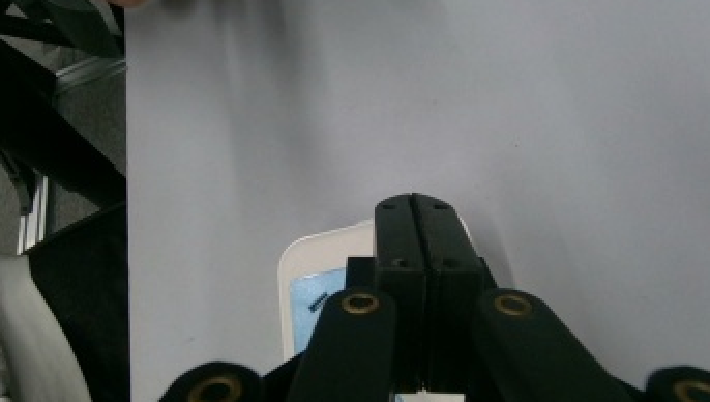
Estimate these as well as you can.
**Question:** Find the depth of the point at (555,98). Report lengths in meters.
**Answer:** Around 0.187m.

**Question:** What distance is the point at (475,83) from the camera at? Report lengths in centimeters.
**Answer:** Around 20.1cm.

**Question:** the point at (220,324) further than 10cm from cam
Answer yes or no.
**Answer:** Yes.

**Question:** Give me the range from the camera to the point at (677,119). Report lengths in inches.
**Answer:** Around 6.7in.

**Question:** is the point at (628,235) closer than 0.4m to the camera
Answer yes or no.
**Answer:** Yes.

